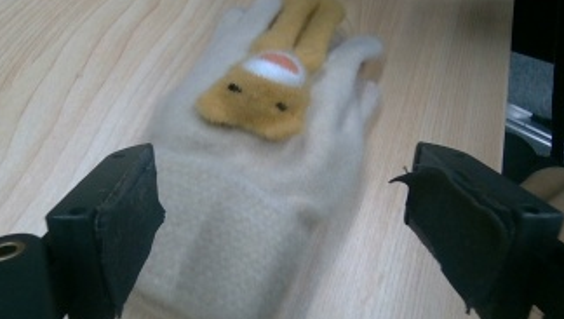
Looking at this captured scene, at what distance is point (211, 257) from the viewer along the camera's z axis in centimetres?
13.0

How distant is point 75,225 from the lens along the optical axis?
0.067m

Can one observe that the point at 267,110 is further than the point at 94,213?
Yes

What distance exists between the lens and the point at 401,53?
0.255m

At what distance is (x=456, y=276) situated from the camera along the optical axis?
0.280 ft

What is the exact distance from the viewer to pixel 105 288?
0.233 ft

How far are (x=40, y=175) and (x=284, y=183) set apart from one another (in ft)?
0.370

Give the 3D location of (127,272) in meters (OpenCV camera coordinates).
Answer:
(-0.034, 0.025, 0.080)

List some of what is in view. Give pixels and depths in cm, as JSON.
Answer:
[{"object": "cuff", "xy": [237, 229], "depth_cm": 13.1}]

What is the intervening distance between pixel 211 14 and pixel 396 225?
0.555 feet

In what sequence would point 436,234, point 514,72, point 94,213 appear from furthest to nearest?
point 514,72, point 436,234, point 94,213

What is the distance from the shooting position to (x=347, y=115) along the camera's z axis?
180 millimetres

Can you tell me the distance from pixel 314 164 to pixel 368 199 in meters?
0.054

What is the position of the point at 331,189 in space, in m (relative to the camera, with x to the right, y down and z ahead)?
(0.020, 0.012, 0.157)

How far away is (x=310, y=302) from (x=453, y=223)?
0.301 feet

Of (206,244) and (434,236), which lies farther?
(206,244)

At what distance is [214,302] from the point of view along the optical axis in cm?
12.8

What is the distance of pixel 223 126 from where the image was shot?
14.9cm
